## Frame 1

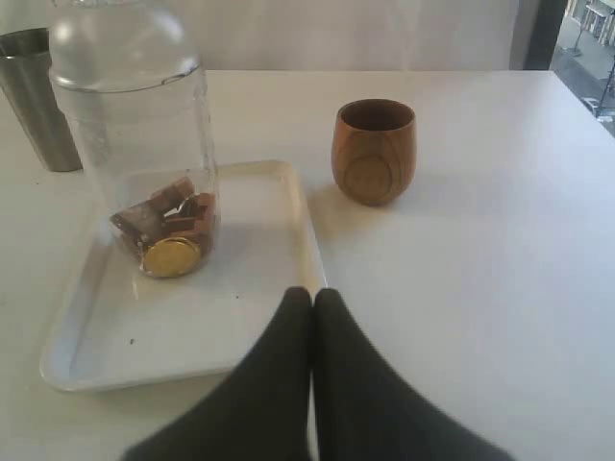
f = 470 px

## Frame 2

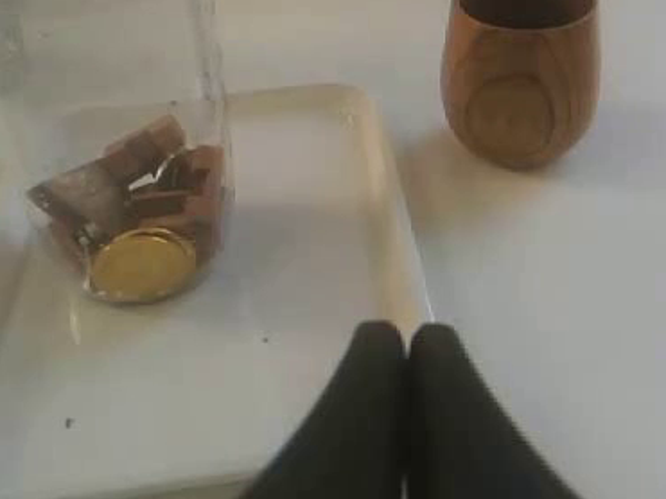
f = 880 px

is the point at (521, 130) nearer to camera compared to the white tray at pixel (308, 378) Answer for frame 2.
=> no
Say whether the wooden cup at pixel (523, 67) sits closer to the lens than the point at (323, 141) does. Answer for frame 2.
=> yes
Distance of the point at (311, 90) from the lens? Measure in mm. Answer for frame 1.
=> Approximately 694 mm.
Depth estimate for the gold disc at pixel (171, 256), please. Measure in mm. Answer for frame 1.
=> 354 mm from the camera.
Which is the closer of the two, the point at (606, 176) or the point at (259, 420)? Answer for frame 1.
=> Pretty sure it's the point at (259, 420).
